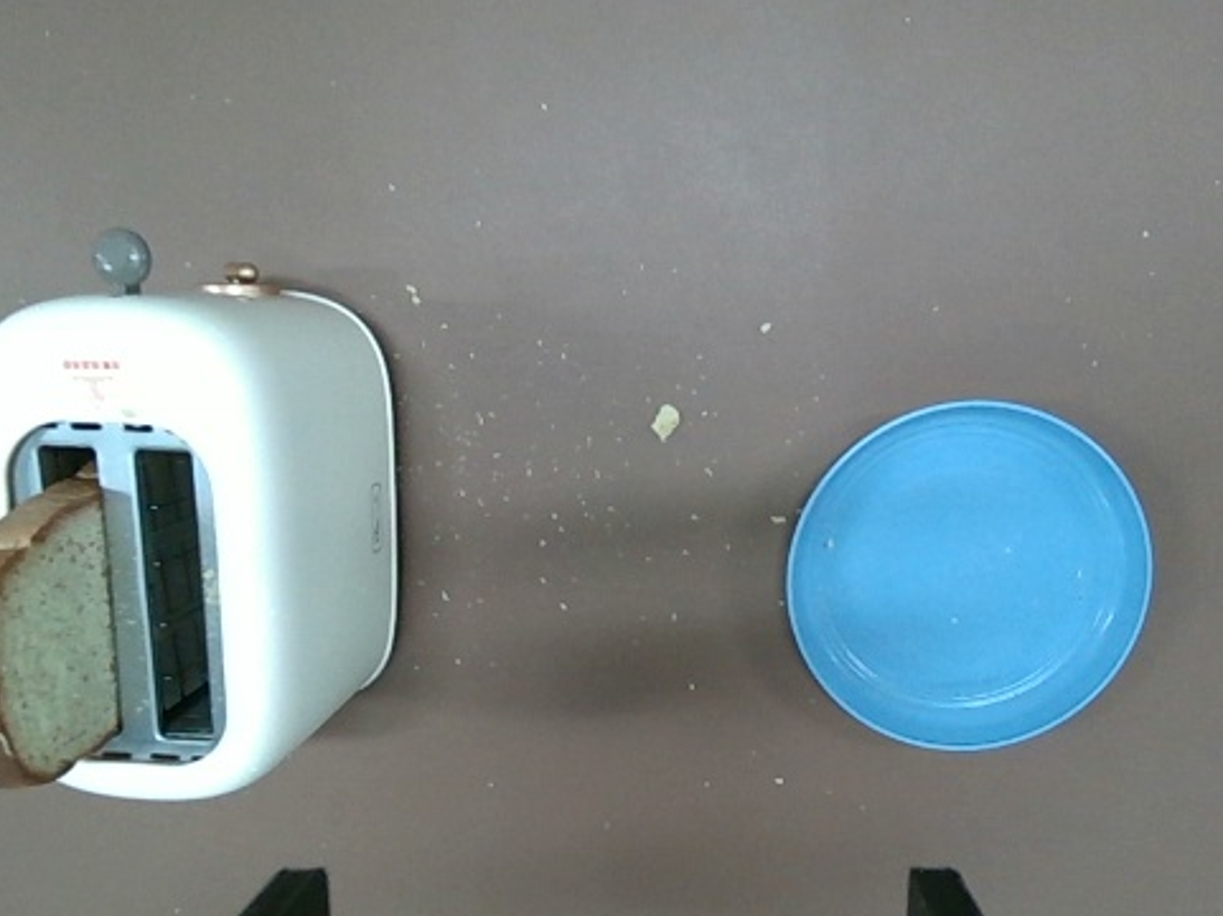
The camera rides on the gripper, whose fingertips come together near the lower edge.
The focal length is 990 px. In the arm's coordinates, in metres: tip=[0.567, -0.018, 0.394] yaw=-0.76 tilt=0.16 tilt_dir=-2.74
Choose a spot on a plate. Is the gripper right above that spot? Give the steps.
Plate: pixel (967, 601)
Spot straight below the gripper: (712, 460)
Error right in the image ≈ 0.145 m
Error up in the image ≈ -0.081 m
Image right, in the arm's axes = (cos(yaw), sin(yaw)) = (cos(-0.76), sin(-0.76)) = (0.725, -0.689)
Image up, in the arm's axes = (-sin(yaw), cos(yaw)) = (0.689, 0.725)
Move = error right * image right + error up * image up = 0.145 * (0.725, -0.689) + (-0.081) * (0.689, 0.725) = (0.049, -0.159) m
Goal = tip + move = (0.567, -0.018) + (0.049, -0.159) = (0.616, -0.177) m
Distance to move = sqrt(0.049^2 + (-0.159)^2) = 0.166 m
Lined up (within 0.02 m)? 0.166 >= 0.02, so no
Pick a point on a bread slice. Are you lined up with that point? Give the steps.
Bread slice: pixel (24, 645)
Spot straight below the gripper: (712, 460)
Error right in the image ≈ -0.250 m
Error up in the image ≈ -0.029 m
Image right, in the arm's axes = (cos(yaw), sin(yaw)) = (cos(-0.76), sin(-0.76)) = (0.725, -0.689)
Image up, in the arm's axes = (-sin(yaw), cos(yaw)) = (0.689, 0.725)
Move = error right * image right + error up * image up = -0.250 * (0.725, -0.689) + (-0.029) * (0.689, 0.725) = (-0.201, 0.151) m
Goal = tip + move = (0.567, -0.018) + (-0.201, 0.151) = (0.366, 0.133) m
Distance to move = sqrt((-0.201)^2 + 0.151^2) = 0.251 m
Lined up (within 0.02 m)? 0.251 >= 0.02, so no
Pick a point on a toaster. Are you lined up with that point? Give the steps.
Toaster: pixel (227, 405)
Spot straight below the gripper: (712, 460)
Error right in the image ≈ -0.190 m
Error up in the image ≈ 0.054 m
Image right, in the arm's axes = (cos(yaw), sin(yaw)) = (cos(-0.76), sin(-0.76)) = (0.725, -0.689)
Image up, in the arm's axes = (-sin(yaw), cos(yaw)) = (0.689, 0.725)
Move = error right * image right + error up * image up = -0.190 * (0.725, -0.689) + 0.054 * (0.689, 0.725) = (-0.101, 0.170) m
Goal = tip + move = (0.567, -0.018) + (-0.101, 0.170) = (0.466, 0.152) m
Distance to move = sqrt((-0.101)^2 + 0.170^2) = 0.198 m
Lined up (within 0.02 m)? 0.198 >= 0.02, so no
